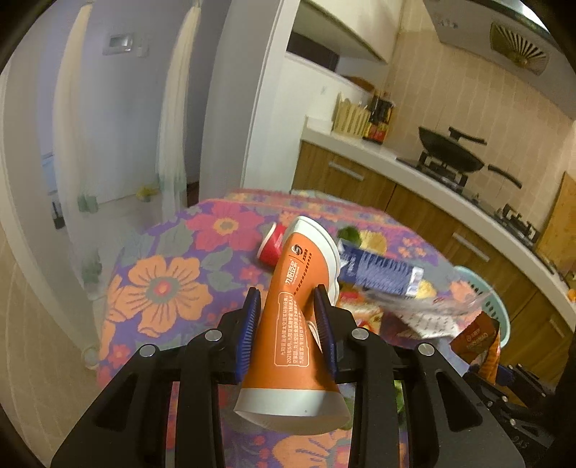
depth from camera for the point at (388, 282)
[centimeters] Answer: 22.6 cm.
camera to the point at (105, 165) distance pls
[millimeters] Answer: 1257 mm.
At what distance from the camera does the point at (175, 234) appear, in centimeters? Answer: 30.2 cm.
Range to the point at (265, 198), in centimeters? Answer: 44.4 cm.
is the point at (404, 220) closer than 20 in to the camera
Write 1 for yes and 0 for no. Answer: 0
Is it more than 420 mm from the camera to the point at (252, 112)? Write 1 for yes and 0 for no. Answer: 1
